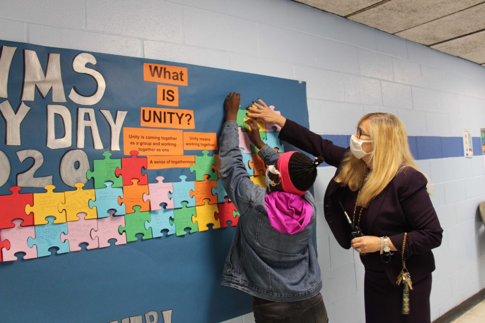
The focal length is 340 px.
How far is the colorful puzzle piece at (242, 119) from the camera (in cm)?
191.0
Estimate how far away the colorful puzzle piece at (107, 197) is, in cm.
145.9
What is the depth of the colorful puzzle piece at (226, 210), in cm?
182.0
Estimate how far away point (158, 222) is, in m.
1.599
